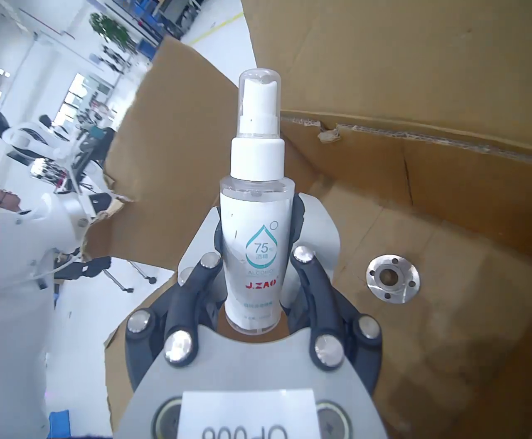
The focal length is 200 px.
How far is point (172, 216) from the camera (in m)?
0.228
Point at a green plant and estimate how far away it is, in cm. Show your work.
Pixel: (110, 31)
Opposite edges: (90, 15), (136, 49)
Size in pixels = √((136 - 90)² + (49 - 15)²) = 57 px
True size ≈ 107.3 cm
Distance = focal length · true size / size in pixels = 200 · 107.3 / 57 = 376.5 cm
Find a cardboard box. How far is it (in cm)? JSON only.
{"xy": [416, 174], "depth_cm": 16.4}
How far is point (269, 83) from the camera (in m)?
0.089
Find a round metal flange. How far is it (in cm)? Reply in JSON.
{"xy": [392, 279], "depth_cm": 22.8}
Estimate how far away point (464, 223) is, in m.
0.190
